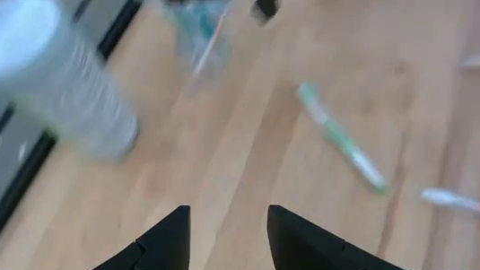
Input: For a vector drawn from the blue-bristled toothbrush near (335, 133) to the white cap near (10, 28) in image coordinates, does its horizontal component point right or left?
[A] right [B] left
Output: B
Input: If a cord tied at the lens exactly reached the white cap near (10, 28), would it be too short for the blue-bristled toothbrush near (335, 133)?
[A] no [B] yes
Output: B
Input: With the origin at the blue-bristled toothbrush near (335, 133) and x increasing to the left in the image, is the white cap near (10, 28)'s x coordinate negative or positive?
[A] positive [B] negative
Output: A
